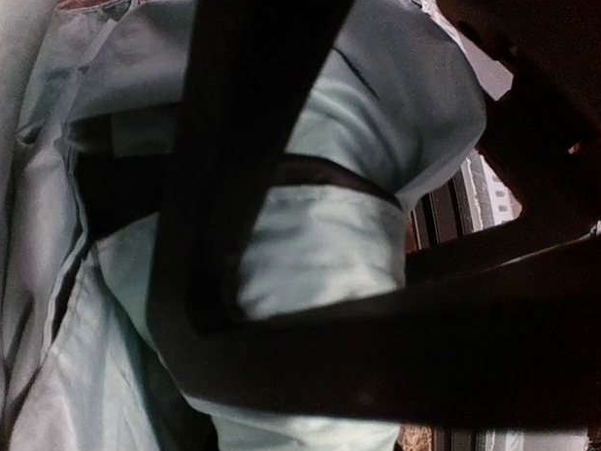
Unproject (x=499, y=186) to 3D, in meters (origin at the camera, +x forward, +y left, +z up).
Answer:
(0.216, -0.148, 0.029)

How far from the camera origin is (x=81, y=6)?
3.26 inches

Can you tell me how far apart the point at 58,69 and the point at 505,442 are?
33.0 cm

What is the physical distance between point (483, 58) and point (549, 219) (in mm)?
257

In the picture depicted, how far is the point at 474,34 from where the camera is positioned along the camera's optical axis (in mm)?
60

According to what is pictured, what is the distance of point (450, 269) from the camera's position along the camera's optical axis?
9.0 cm

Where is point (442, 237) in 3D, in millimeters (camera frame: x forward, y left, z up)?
(167, -76, -6)

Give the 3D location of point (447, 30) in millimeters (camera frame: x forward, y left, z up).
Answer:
(227, -123, 162)

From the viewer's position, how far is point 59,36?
0.256 feet

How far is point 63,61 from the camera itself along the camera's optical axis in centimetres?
7.8

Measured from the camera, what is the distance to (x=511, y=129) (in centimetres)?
7.9

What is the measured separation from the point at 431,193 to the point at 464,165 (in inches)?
1.74

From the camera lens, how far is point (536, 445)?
0.702ft

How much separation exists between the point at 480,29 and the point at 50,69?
11.9 cm

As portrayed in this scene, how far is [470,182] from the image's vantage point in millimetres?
190

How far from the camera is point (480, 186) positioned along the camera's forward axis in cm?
19.7
